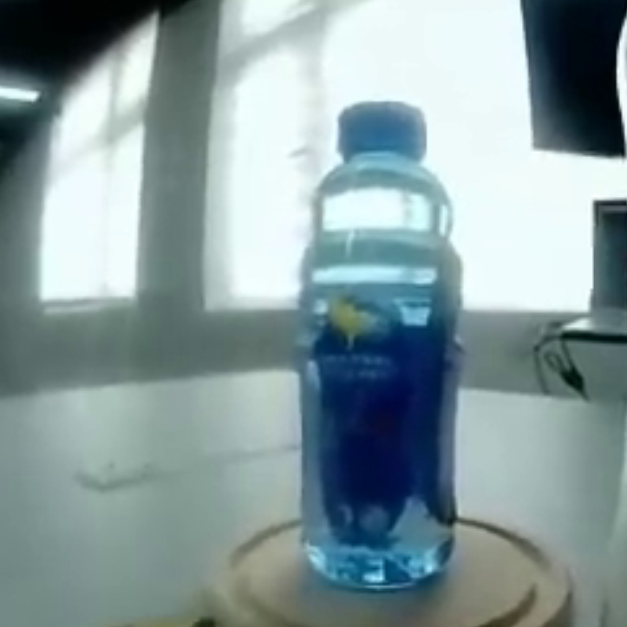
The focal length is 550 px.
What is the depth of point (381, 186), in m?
0.205
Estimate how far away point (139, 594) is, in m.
0.248
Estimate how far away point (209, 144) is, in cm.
212.1
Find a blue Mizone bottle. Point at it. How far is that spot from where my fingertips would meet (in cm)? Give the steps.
Where the fingertips would meet: at (345, 608), depth ≈ 12.4 cm
Blue Mizone bottle: at (381, 264), depth ≈ 20.6 cm
Forward = object depth − fingertip depth = 20.6 − 12.4 = 8.2 cm
Right of the fingertips ≈ 1.2 cm
Down from the fingertips ≈ -10.1 cm
Straight-line distance = √(forward² + right² + down²) = √(8.2² + 1.2² + (-10.1)²) = 13.1 cm
